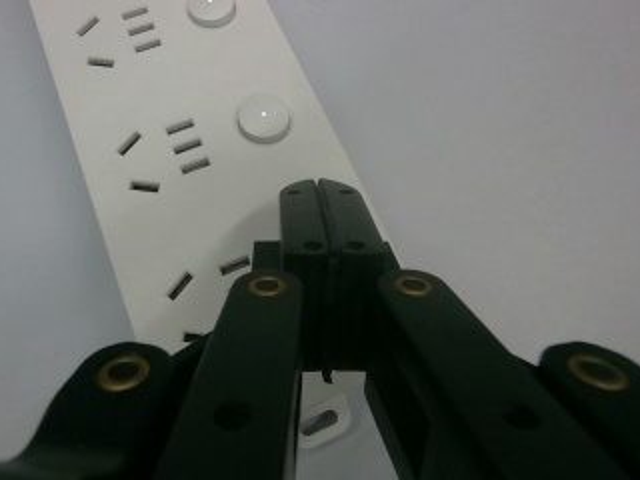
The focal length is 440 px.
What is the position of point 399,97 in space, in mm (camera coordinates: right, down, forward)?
(29, -53, 163)

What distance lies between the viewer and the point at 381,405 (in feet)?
0.261

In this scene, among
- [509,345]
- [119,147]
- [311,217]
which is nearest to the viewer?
[311,217]

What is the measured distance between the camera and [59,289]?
0.130 meters

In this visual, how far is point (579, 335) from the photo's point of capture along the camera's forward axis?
0.142 meters

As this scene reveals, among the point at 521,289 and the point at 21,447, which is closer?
the point at 21,447

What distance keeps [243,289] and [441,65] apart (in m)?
0.134

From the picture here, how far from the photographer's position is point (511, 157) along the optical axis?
0.159 m

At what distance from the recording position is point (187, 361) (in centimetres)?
6.8

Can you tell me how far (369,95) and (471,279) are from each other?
0.246 ft

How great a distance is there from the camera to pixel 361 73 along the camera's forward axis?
0.165m

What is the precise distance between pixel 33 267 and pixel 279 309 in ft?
0.342

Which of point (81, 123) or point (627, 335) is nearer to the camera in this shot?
point (81, 123)

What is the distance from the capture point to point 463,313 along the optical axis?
0.073 metres

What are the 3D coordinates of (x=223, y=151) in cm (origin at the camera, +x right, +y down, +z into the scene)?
(-2.7, -2.4, 11.7)

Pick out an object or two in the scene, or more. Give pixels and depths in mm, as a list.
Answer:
- round button (263, 117): 120 mm

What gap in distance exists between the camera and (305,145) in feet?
0.395

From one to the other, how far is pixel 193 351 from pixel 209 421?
0.022 m
